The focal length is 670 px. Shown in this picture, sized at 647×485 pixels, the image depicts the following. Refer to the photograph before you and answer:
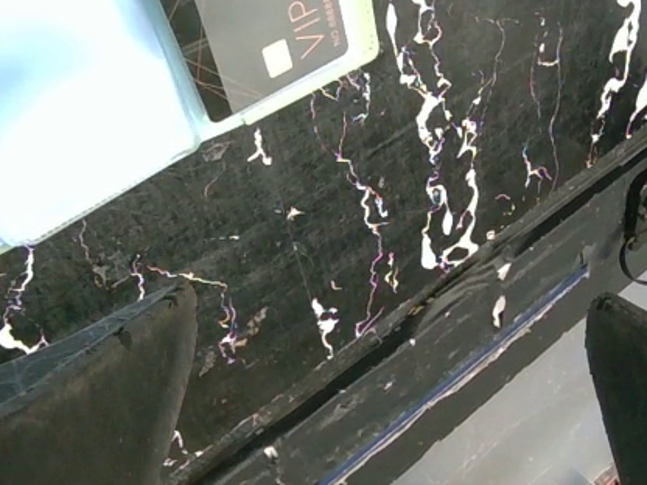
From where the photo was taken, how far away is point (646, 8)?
13.54 inches

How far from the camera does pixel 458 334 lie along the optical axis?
40.9 cm

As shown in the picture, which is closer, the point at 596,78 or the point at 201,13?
the point at 201,13

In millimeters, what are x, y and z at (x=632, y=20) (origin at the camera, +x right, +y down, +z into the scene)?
(166, -120, 342)

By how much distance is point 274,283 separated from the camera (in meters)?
0.286

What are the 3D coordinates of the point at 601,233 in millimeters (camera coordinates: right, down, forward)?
(195, -6, 454)

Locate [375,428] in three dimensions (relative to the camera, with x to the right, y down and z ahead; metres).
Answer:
(0.032, 0.112, 0.408)

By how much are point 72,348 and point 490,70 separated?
0.237 meters

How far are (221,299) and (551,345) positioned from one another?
31.2 cm

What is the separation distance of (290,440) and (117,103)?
0.223 m

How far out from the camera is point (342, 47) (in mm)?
227

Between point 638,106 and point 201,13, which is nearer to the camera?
point 201,13

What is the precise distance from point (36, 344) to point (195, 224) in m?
0.064

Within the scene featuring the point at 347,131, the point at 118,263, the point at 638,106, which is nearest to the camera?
the point at 118,263

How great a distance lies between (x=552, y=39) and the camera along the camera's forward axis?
0.310 metres

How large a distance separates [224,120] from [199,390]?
0.128 meters

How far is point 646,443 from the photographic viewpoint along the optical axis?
10.9 centimetres

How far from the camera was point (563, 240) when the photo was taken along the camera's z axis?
429 millimetres

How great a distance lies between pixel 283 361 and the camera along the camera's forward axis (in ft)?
1.035

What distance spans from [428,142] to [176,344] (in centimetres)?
18.4

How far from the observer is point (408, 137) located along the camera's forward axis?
0.942 ft

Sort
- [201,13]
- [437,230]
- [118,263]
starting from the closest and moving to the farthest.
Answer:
[201,13] < [118,263] < [437,230]

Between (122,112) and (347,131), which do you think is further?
(347,131)
